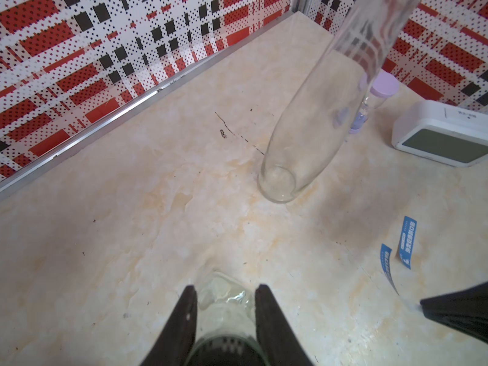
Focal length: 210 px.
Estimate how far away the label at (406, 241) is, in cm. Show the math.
Actual size: about 7.3 cm
Opposite edges: (403, 264), (410, 218)
Size in pixels = sqrt((410 - 403)^2 + (264 - 218)^2) = 47 px
Depth = focal length * actual size / size in pixels = 210 * 7.3 / 47 = 32.6 cm
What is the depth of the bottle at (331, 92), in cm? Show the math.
Actual size: about 5.0 cm
Opposite edges: (306, 77), (358, 108)
Size in pixels = sqrt((358 - 306)^2 + (108 - 77)^2) = 61 px
Depth = focal length * actual size / size in pixels = 210 * 5.0 / 61 = 17.2 cm
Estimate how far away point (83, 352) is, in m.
0.275
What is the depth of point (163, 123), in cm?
40.6
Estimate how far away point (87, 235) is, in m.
0.329
